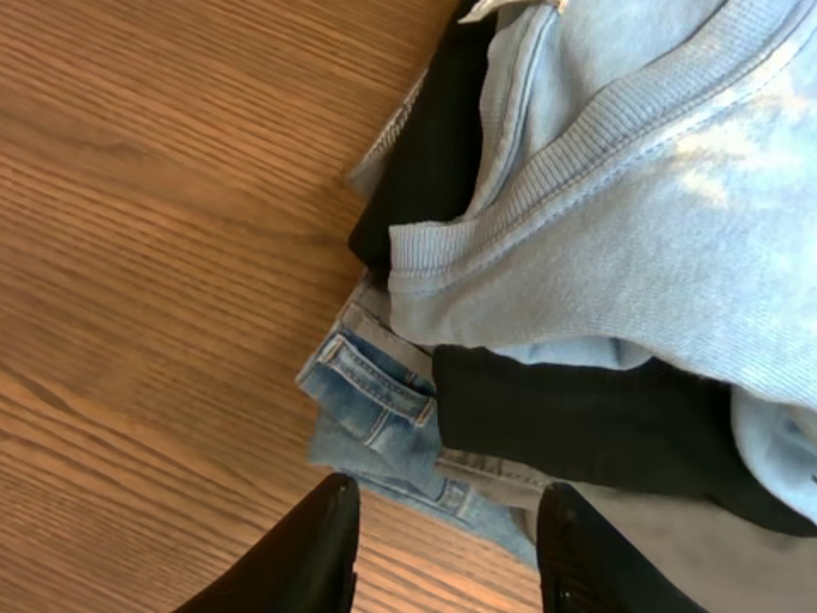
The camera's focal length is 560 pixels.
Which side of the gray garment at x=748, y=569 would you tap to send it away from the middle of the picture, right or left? Left.
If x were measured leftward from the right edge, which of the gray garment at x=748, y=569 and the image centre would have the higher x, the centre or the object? The centre.
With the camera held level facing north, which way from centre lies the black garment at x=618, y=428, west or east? East.
